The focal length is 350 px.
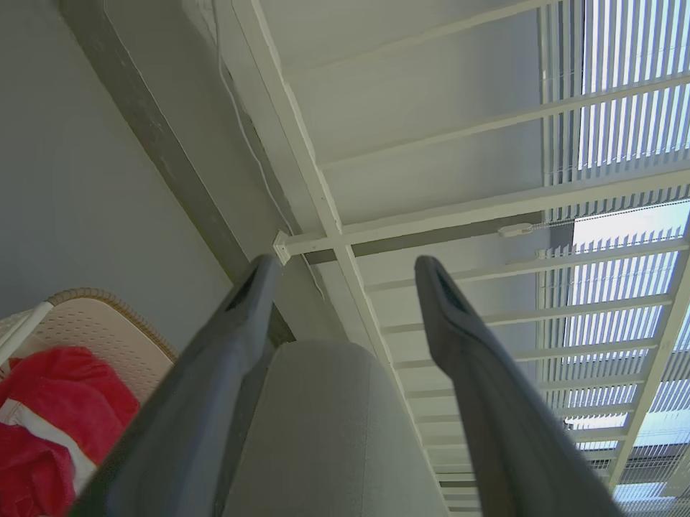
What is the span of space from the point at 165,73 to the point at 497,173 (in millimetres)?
869

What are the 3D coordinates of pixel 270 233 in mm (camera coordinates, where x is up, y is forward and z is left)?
(66, 916, 195)

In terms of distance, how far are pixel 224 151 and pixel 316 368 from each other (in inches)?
20.00

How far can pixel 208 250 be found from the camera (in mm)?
761

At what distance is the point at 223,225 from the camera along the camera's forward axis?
2.381ft

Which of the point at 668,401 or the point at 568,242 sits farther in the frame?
the point at 668,401

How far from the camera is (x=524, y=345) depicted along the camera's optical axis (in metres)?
1.34

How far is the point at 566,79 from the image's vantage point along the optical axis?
727 millimetres

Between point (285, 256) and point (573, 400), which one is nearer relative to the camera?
point (285, 256)

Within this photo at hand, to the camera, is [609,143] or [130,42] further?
[609,143]

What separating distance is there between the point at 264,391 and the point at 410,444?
331 millimetres

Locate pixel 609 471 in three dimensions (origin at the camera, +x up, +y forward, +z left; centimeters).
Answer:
(-112.4, 184.2, -139.0)

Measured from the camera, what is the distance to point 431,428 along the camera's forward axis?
161.5cm

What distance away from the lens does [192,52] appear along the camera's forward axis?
2.309ft

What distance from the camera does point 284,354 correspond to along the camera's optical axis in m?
0.76

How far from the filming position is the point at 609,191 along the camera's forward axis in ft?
2.56

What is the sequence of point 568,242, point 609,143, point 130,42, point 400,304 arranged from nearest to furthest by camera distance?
1. point 130,42
2. point 609,143
3. point 568,242
4. point 400,304

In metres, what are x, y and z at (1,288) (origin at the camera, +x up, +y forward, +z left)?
(-0.036, 0.389, 0.409)

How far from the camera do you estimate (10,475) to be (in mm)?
311

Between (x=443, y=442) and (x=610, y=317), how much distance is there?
36.95 inches

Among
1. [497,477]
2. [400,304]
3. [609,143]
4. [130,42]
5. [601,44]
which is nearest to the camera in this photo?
[497,477]

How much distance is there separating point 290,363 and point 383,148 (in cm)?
50.2

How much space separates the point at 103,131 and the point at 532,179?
3.355ft
